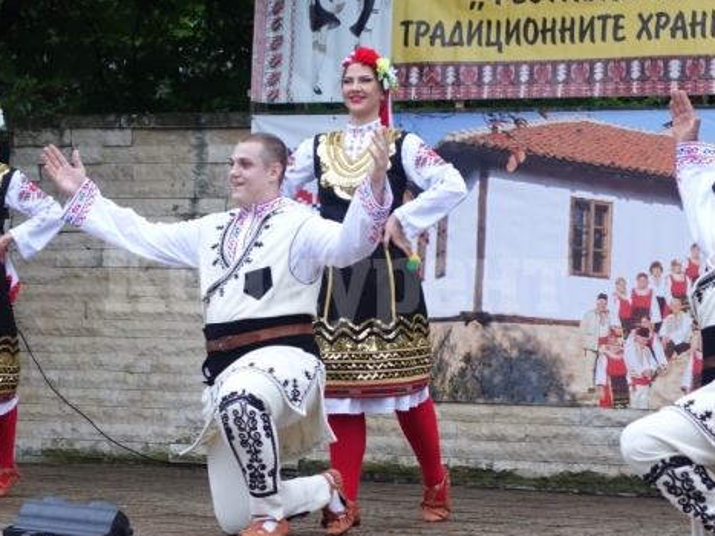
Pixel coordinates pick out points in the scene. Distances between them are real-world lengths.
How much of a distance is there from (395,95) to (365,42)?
338 mm

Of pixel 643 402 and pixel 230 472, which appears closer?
pixel 230 472

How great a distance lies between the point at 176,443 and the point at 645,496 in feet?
9.09

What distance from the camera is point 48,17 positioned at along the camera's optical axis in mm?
11450

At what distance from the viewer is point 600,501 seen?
8.70 m

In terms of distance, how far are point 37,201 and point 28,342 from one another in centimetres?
258

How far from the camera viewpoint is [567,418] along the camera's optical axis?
9246mm

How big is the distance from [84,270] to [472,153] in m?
2.51

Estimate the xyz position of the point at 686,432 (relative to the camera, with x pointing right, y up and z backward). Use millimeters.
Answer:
(942, -471, -5064)

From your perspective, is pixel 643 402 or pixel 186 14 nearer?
pixel 643 402

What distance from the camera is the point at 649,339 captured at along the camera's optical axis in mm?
9059

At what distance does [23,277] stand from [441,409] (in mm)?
2753

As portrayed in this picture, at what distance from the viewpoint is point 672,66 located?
350 inches

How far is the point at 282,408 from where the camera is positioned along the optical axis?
5.97m

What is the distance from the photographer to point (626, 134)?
30.0ft

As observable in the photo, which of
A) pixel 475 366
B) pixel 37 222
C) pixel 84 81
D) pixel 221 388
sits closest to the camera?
pixel 221 388

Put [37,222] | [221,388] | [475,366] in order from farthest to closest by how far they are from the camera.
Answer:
[475,366] > [37,222] > [221,388]

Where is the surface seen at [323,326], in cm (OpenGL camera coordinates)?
(-13, -23, -704)

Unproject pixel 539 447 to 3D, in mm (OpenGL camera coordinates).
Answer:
(957, -945, -9290)

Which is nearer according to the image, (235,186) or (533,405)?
(235,186)

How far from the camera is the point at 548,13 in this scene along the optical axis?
916cm

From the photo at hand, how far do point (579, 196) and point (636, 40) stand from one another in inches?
33.8

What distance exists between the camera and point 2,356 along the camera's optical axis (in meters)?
8.11
